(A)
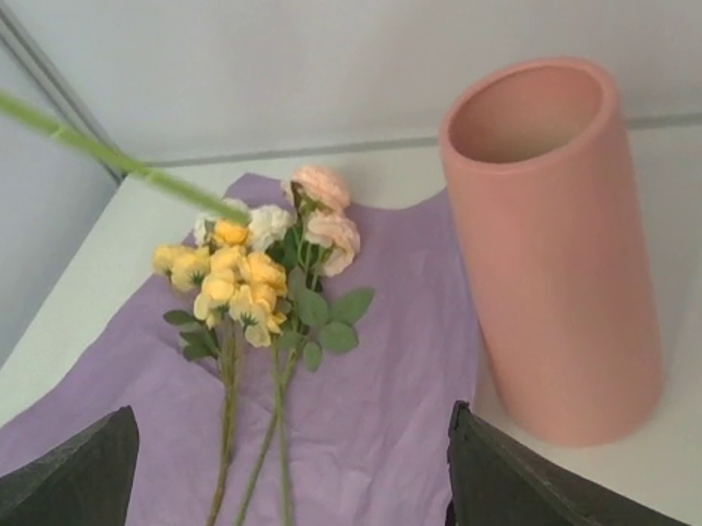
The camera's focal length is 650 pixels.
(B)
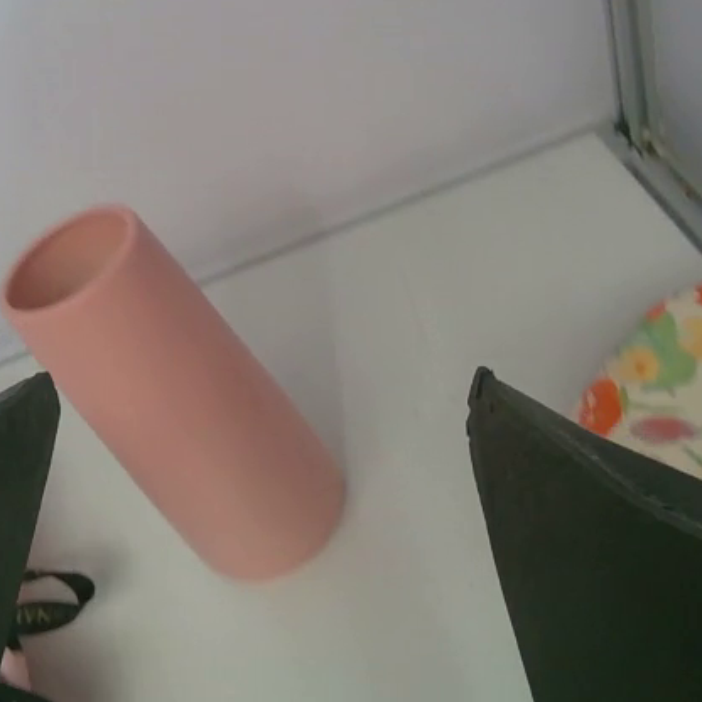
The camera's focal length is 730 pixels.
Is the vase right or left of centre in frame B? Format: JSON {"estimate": "left"}
